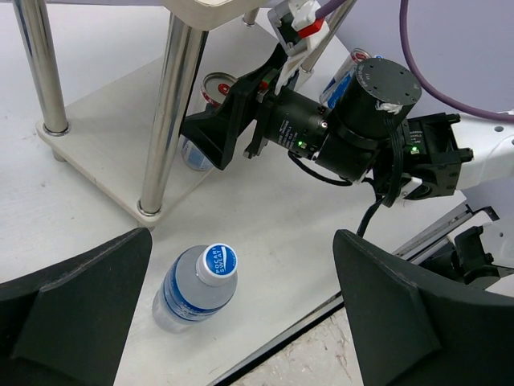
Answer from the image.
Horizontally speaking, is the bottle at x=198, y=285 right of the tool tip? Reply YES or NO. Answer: NO.
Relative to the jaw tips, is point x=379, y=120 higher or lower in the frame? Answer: In the frame, point x=379, y=120 appears higher than the jaw tips.
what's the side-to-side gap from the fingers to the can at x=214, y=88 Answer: Looks like 3.9cm left.
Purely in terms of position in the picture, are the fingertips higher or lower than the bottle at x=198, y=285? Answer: The fingertips are higher in the picture.
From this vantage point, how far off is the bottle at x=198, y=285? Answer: That's 25.7cm.
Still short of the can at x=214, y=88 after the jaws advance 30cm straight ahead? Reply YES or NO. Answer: NO.
